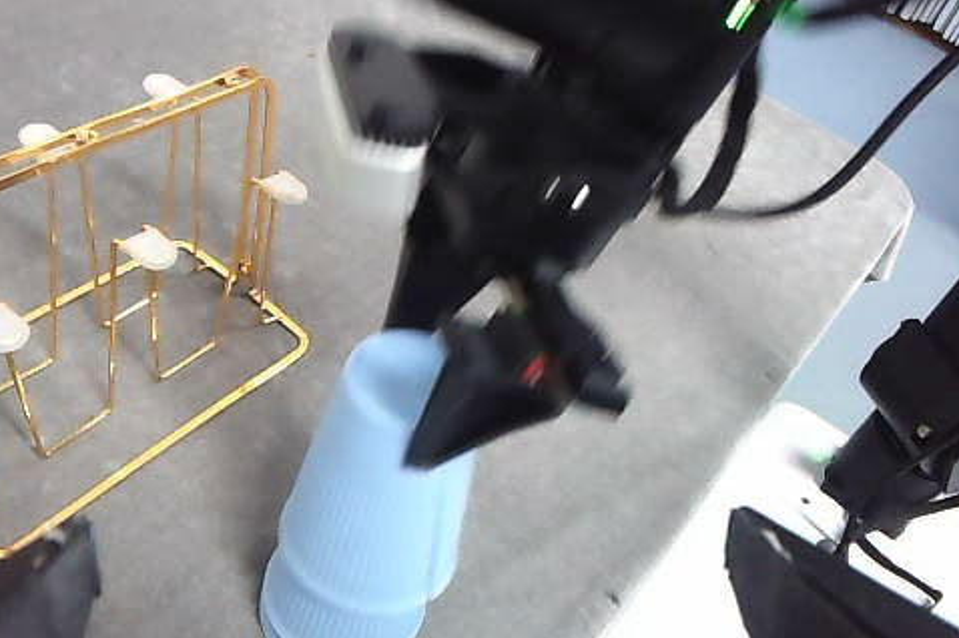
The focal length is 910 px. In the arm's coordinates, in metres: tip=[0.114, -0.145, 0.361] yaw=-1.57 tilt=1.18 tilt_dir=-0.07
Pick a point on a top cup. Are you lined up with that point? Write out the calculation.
Top cup: at (394, 438)
Spot straight below the gripper: below the picture
Gap right in the picture ≈ 0.018 m
Gap up in the picture ≈ 0.150 m
Picture right, in the arm's axes = (cos(yaw), sin(yaw)) = (cos(-1.57), sin(-1.57)) = (0.001, -1.000)
Picture up, in the arm's axes = (-sin(yaw), cos(yaw)) = (1.000, 0.001)
Move = gap right × picture right + gap up × picture up = 0.018 × (0.001, -1.000) + 0.150 × (1.000, 0.001) = (0.150, -0.018) m
Target = tip + move = (0.114, -0.145) + (0.150, -0.018) = (0.264, -0.163) m
Length of the move = √(0.150² + (-0.018)²) = 0.151 m
Lined up (within 0.02 m)? 0.151 ≥ 0.02, so no
